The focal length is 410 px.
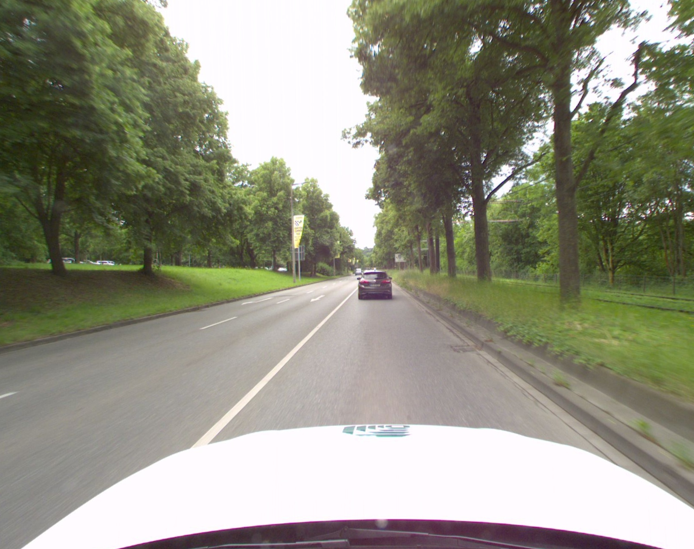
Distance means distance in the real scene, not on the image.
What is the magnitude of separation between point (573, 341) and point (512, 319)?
7.92 feet

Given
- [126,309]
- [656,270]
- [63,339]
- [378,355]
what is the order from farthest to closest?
[656,270] → [126,309] → [63,339] → [378,355]

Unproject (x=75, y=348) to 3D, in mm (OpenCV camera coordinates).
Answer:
(-6019, 1622, 9634)

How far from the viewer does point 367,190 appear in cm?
2550

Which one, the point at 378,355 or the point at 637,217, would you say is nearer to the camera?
the point at 378,355

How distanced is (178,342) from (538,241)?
4872 centimetres

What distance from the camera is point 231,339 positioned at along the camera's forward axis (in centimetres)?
956

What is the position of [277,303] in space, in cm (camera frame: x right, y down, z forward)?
(-338, 140, 2055)

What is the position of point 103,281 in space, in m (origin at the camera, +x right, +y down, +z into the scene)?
(-12.63, 0.33, 22.33)

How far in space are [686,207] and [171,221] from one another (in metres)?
32.1

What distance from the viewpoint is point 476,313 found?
10.0 m

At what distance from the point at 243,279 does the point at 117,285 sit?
1697cm

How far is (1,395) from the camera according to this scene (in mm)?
5751

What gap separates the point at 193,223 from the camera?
1034 inches

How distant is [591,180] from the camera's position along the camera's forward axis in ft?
96.1

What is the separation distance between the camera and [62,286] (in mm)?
18991

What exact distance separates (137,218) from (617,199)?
98.9 ft

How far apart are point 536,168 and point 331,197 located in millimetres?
58847

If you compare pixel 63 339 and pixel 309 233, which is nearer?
pixel 63 339

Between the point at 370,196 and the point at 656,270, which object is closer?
the point at 370,196

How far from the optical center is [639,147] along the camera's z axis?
6.62 metres

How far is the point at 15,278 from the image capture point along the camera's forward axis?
1773cm

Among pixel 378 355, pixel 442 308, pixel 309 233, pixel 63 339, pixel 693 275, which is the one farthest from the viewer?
pixel 309 233
